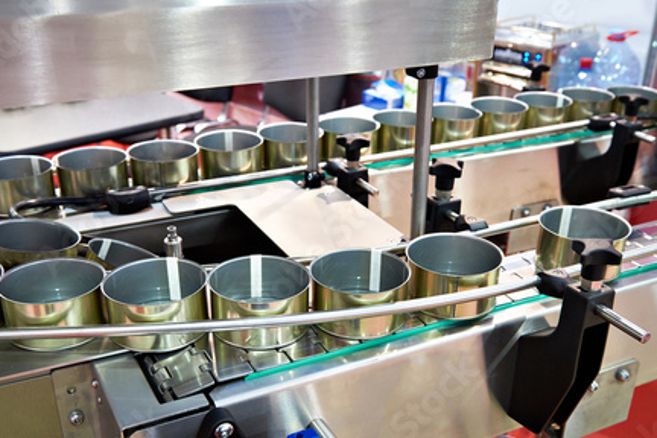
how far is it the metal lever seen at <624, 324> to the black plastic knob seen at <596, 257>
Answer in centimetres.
roughly 6.5 centimetres
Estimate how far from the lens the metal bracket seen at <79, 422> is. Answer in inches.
roughly 41.3 inches
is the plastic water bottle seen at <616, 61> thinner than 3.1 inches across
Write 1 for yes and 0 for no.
0
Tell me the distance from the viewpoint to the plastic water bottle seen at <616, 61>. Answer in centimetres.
roughly 305.2 centimetres
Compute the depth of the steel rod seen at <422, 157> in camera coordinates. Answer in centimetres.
roughly 114.7 centimetres
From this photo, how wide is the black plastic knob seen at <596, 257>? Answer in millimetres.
roughly 45 millimetres
